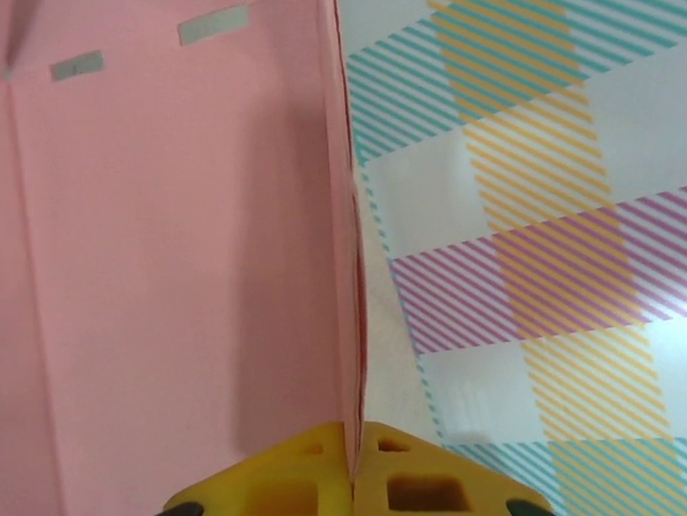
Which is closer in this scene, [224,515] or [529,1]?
[224,515]

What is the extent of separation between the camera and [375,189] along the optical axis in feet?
1.330

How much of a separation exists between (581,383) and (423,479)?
0.340 metres

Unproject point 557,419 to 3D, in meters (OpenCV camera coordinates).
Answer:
(0.169, 0.127, 0.373)

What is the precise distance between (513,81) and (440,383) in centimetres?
24.6

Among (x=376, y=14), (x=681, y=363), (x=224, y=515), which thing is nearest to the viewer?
(x=224, y=515)

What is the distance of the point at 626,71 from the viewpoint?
1.019 feet

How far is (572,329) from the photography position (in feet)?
1.165

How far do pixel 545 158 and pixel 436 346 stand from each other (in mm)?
172

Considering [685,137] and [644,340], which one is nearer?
[685,137]

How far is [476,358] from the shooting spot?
0.393 metres

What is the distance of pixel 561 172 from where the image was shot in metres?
0.339

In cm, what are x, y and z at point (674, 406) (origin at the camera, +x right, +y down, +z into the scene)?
(23.3, 10.5, 33.3)

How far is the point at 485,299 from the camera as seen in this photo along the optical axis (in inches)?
15.02

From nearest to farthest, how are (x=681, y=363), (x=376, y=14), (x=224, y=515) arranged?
(x=224, y=515), (x=681, y=363), (x=376, y=14)

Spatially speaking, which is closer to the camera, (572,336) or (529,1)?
(529,1)

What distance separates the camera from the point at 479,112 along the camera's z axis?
35.8 centimetres

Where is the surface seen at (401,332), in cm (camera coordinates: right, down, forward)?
(4.6, 5.9, 38.0)

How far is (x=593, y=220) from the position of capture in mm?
336

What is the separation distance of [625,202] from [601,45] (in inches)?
4.09

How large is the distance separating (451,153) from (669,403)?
0.238 m

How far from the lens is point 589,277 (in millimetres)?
343

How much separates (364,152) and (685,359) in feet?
0.918
